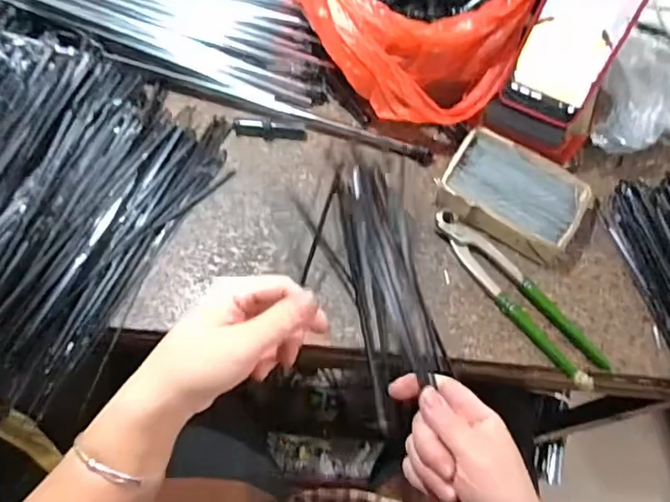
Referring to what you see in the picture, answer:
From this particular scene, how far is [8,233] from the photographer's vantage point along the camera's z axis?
1.515 ft

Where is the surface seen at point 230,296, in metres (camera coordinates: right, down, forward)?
(-0.064, 0.028, 0.327)

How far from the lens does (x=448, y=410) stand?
36.0 cm

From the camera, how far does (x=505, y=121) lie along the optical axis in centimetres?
53.7

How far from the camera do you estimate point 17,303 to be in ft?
1.49

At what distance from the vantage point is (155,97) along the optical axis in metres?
0.57

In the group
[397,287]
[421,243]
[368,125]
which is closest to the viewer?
[397,287]

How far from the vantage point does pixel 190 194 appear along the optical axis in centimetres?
52.2

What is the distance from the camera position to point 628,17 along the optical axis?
452 millimetres

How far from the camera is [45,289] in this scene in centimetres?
46.2

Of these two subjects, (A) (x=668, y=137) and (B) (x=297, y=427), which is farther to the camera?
(B) (x=297, y=427)

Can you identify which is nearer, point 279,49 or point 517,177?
point 517,177

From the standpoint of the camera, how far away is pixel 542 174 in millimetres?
527

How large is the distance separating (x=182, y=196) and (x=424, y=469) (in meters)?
0.33

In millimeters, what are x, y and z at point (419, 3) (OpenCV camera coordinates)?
(80, -235, 508)

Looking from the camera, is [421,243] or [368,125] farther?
[368,125]

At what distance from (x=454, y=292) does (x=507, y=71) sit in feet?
0.71

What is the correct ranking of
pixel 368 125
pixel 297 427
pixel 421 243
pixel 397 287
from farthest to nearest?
1. pixel 297 427
2. pixel 368 125
3. pixel 421 243
4. pixel 397 287

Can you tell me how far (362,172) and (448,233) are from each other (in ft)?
0.35

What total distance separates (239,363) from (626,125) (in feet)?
1.46

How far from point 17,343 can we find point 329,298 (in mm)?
266

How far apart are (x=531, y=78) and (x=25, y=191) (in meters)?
0.47

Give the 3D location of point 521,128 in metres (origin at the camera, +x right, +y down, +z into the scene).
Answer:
(0.186, -0.122, 0.532)
